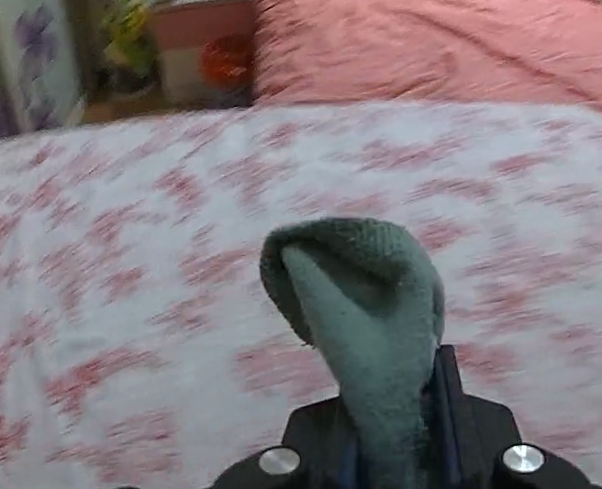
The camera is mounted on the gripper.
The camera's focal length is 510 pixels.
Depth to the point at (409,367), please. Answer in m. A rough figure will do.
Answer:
0.10 m
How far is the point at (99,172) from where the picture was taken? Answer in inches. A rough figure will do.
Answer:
16 in
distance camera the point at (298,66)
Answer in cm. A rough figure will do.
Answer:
121 cm
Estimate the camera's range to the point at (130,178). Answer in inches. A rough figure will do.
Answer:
15 in
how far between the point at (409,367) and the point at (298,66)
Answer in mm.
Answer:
1211 mm
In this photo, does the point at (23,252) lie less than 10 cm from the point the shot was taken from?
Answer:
no
